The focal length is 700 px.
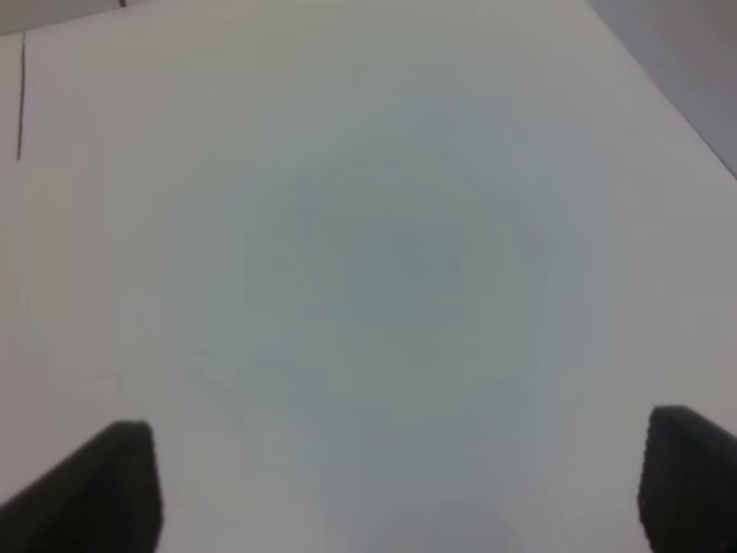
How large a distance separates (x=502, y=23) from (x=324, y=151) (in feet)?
0.73

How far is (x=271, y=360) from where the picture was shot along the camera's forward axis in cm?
42.7

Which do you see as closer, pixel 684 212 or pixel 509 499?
pixel 509 499

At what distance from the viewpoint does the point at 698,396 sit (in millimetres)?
387

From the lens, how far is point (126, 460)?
104 mm

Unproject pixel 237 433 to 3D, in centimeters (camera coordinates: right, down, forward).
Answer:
(-7.5, 8.8, 39.8)

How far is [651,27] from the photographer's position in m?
0.55

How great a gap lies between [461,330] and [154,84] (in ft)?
1.20

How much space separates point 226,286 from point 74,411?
0.12 meters

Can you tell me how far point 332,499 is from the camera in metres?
0.37

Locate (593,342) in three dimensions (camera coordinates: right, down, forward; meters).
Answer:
(0.131, 0.038, 0.416)

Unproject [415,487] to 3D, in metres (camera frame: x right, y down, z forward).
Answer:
(0.023, 0.110, 0.369)

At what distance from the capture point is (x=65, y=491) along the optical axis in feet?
0.30

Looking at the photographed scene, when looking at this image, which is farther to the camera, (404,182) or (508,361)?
(404,182)

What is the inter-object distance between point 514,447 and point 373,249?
0.17m

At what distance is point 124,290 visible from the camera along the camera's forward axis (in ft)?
1.55

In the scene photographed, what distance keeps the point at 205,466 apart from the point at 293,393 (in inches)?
2.45

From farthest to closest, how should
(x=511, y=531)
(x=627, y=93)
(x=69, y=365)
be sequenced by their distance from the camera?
(x=627, y=93), (x=69, y=365), (x=511, y=531)

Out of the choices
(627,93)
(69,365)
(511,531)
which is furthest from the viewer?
(627,93)

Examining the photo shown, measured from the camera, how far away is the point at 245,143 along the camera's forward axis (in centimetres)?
55.9

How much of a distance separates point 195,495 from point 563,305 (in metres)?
0.24

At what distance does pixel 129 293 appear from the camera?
47.0 centimetres
